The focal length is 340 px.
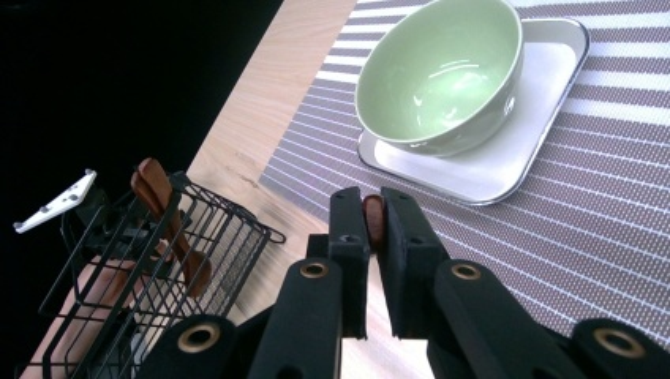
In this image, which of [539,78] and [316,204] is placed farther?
[316,204]

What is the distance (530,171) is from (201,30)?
2.660 ft

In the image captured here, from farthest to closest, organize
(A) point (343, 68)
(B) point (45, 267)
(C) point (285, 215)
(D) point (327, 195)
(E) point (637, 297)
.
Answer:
(B) point (45, 267)
(A) point (343, 68)
(C) point (285, 215)
(D) point (327, 195)
(E) point (637, 297)

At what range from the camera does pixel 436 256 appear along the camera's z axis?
0.075m

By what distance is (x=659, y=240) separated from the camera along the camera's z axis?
18.4 cm

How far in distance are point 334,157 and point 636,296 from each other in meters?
0.261

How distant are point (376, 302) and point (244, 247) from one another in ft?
0.630

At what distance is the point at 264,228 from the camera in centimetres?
34.3

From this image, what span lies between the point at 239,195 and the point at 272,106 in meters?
0.133

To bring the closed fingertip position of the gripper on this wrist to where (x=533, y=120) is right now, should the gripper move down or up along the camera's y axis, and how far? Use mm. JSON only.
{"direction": "up", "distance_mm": 56}

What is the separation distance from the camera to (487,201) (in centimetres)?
23.0

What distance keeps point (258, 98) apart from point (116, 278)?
309 mm

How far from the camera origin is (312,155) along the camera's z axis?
389 millimetres

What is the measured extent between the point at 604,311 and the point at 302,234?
24.6 centimetres

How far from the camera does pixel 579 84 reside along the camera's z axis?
0.239m

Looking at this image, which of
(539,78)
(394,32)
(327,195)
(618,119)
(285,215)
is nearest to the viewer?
(618,119)

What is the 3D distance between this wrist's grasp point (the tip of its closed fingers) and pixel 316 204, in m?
0.245

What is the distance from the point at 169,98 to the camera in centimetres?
87.5

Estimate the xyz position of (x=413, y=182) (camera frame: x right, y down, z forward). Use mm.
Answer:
(67, -6, 291)

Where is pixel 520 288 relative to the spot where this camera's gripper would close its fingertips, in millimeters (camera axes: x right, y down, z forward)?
(109, 56, 103)

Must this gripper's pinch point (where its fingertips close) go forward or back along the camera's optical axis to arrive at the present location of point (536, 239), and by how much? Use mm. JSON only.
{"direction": "forward", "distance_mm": 108}

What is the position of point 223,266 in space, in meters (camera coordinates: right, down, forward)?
(-0.134, 0.093, 0.415)

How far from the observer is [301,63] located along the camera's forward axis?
0.478 meters

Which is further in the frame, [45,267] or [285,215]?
[45,267]

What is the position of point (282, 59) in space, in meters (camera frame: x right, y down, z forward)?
(-0.079, -0.196, 0.517)

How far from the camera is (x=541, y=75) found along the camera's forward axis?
0.835ft

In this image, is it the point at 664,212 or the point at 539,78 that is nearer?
the point at 664,212
